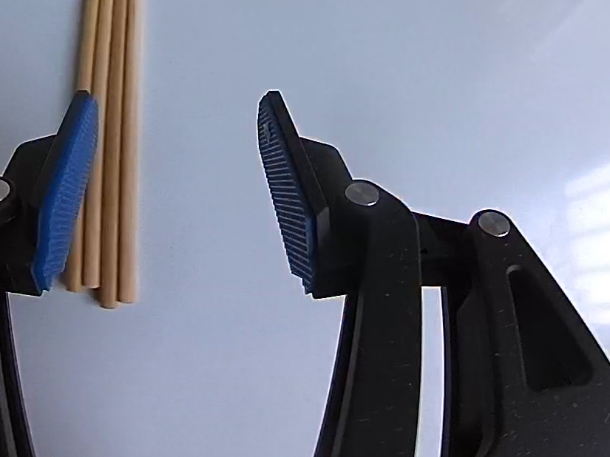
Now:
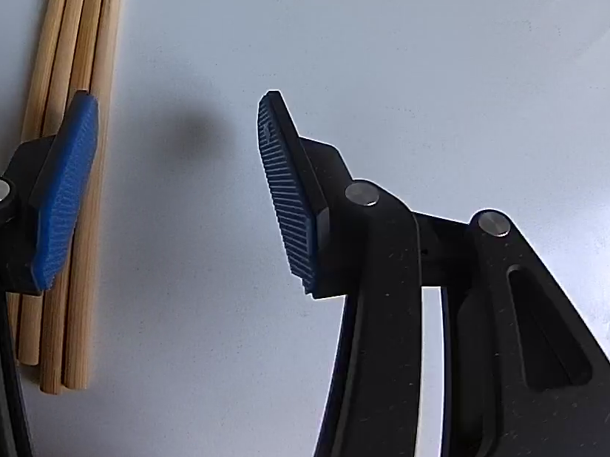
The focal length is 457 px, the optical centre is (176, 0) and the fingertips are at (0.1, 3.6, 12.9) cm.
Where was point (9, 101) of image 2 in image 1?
[48, 108]
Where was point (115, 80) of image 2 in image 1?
[141, 81]
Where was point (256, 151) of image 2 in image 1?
[257, 150]
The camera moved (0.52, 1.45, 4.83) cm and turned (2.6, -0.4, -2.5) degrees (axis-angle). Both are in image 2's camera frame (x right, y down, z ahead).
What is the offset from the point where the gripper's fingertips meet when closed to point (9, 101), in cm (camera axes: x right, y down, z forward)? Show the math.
Match in image 1: (48, 108)
Lens distortion: too large to triangulate
Depth by eye ≈ 14.9 cm
Right of the camera ≈ -5.8 cm
Down from the camera ≈ 3.5 cm
From the fingertips = (right, down, depth) − fingertips = (-5.8, 3.5, 14.9) − (0.1, 3.6, 12.9) = (-5.9, -0.1, 2.0) cm
Between the fingers? no
